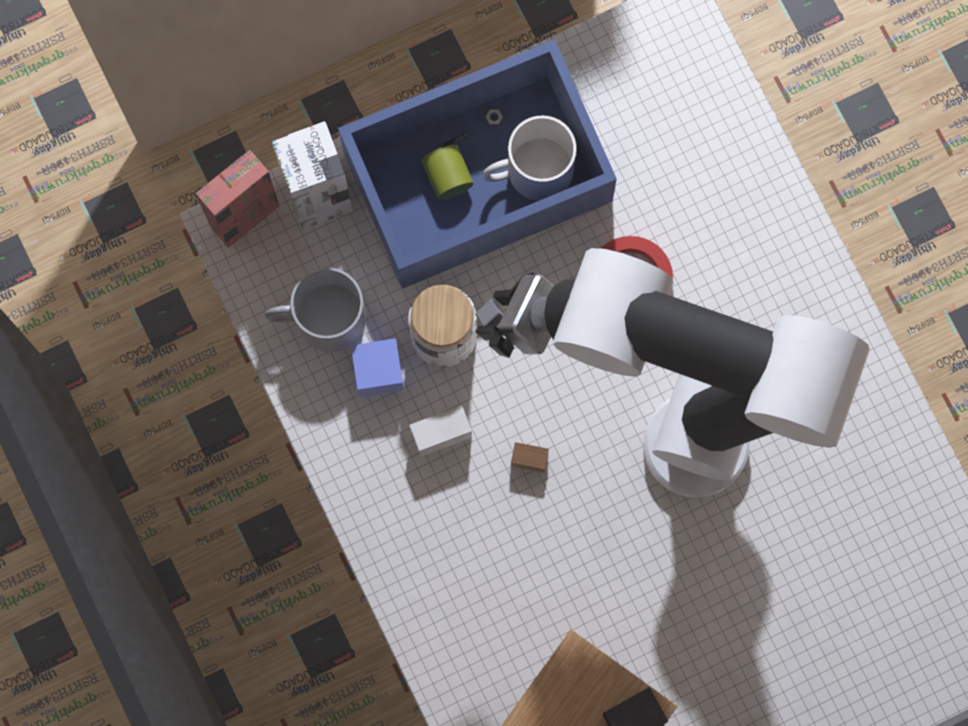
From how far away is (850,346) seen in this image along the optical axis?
288.4cm

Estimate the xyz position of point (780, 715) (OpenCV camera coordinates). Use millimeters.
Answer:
(376, 446, 3482)

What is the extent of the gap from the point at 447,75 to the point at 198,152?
1.331 feet

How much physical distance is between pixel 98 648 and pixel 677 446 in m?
0.755

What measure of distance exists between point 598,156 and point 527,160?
14.6 cm

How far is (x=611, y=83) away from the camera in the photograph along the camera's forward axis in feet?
11.917

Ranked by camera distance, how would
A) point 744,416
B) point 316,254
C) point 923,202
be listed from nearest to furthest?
point 744,416
point 316,254
point 923,202

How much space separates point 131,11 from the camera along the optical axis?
12.047 feet

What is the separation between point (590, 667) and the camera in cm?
330.6

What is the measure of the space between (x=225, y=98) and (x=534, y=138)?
773mm

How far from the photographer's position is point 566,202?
3498mm

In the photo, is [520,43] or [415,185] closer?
[415,185]

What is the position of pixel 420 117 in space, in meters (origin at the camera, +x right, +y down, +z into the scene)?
(-0.082, -0.318, 3.562)

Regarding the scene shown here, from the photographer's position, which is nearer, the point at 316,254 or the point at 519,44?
the point at 316,254

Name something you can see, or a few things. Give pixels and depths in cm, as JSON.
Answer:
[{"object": "block", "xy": [490, 314], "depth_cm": 317.9}, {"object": "box", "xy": [313, 175], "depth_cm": 340.6}]

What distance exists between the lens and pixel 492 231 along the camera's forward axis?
11.407ft

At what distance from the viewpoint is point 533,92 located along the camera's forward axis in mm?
3627

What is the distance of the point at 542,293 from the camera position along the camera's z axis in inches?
123.01
